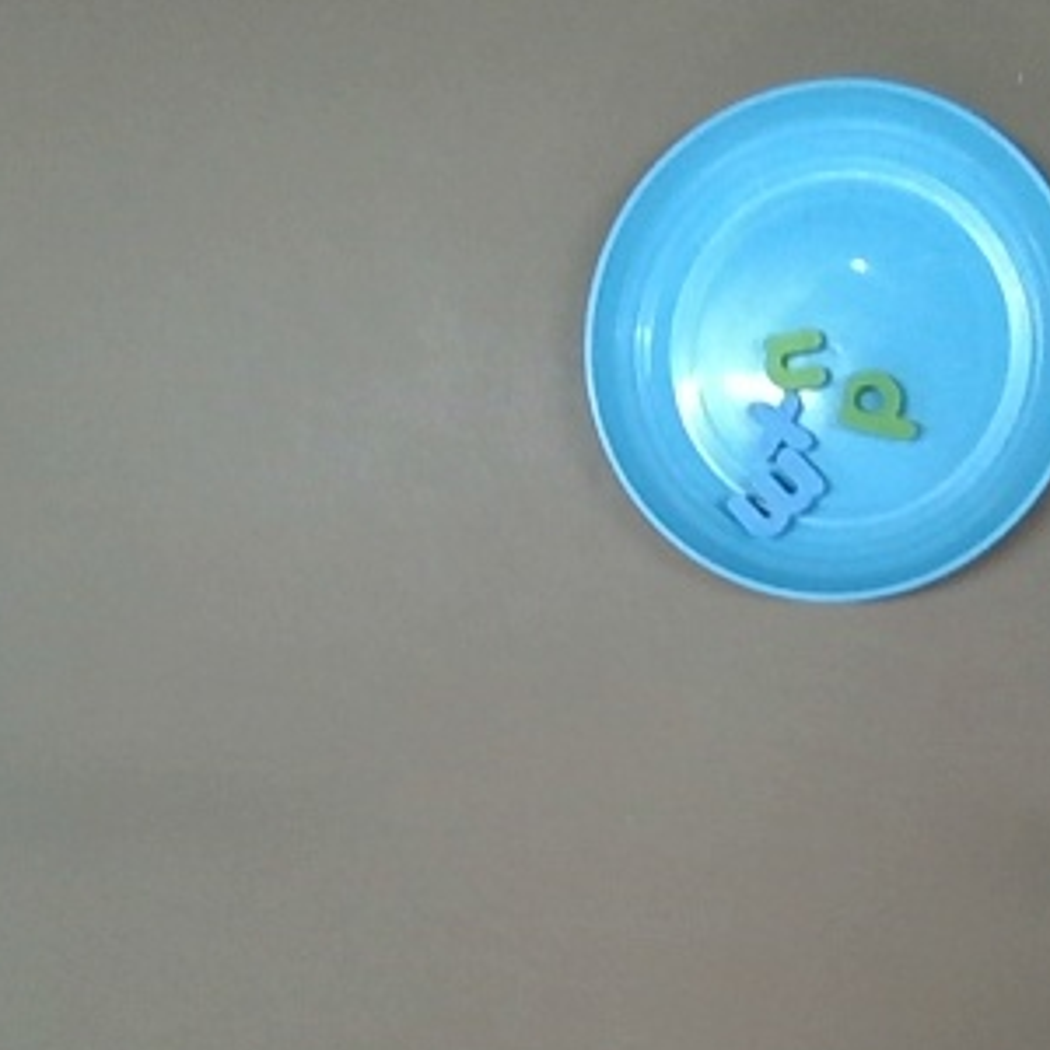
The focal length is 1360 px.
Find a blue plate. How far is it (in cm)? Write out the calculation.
Pixel: (838, 309)
Edge pixels: (840, 82), (840, 600)
Span in the image = 600 - 82 = 518 px
Physical span ~ 19.9 cm
Distance = focal length * physical span / span in the image = 1360 * 19.9 / 518 = 52.2 cm
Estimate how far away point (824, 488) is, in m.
0.56
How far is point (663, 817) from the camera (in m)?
0.60
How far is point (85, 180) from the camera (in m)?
0.59
